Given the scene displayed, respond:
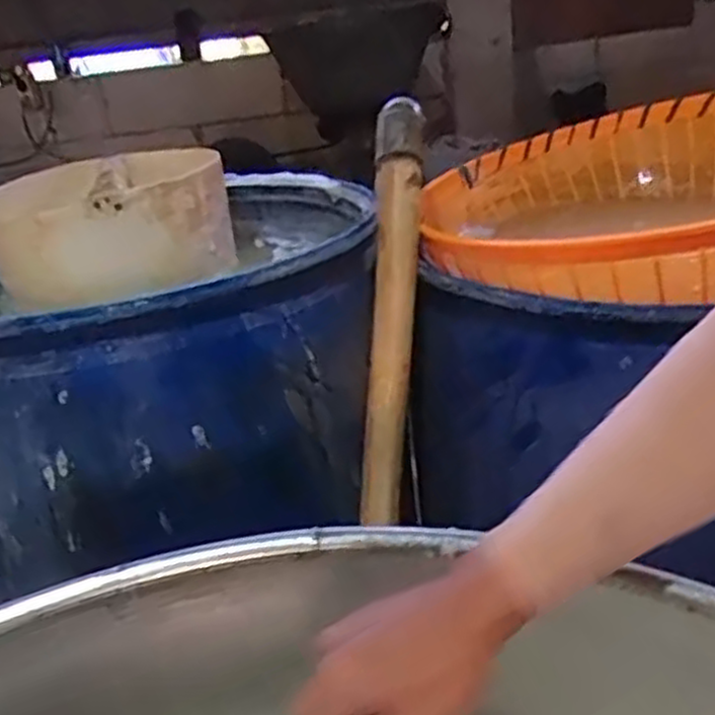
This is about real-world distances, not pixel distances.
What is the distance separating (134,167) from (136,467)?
18.51 inches

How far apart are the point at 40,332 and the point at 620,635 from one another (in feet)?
1.66

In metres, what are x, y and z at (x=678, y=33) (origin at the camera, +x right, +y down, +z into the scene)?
(1.052, -1.062, 2.557)

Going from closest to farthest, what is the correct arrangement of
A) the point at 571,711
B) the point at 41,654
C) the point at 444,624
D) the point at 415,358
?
the point at 444,624 → the point at 41,654 → the point at 571,711 → the point at 415,358

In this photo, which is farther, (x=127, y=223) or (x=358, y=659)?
(x=127, y=223)

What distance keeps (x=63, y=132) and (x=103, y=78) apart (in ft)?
0.70

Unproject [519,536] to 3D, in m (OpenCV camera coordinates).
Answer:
(0.088, 0.097, 0.422)

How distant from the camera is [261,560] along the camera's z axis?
53.7cm

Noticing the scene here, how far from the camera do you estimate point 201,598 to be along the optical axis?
0.54m

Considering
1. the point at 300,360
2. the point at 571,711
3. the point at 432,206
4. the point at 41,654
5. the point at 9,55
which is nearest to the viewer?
the point at 41,654

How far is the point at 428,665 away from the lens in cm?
40.3

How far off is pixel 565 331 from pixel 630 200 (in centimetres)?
46.7

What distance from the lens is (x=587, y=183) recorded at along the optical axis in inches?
43.36

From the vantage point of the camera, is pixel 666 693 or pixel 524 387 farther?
pixel 524 387

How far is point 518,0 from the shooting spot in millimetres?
2465

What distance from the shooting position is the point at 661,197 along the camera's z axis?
3.547 ft

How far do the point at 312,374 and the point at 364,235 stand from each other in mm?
154

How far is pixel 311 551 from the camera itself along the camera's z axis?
532 millimetres

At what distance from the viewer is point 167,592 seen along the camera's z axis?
531mm

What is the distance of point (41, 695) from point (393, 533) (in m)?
0.26

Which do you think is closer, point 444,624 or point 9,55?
point 444,624

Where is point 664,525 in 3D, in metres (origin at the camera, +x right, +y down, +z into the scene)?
(0.165, 0.090, 0.416)

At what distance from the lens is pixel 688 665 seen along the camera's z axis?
1.801 feet
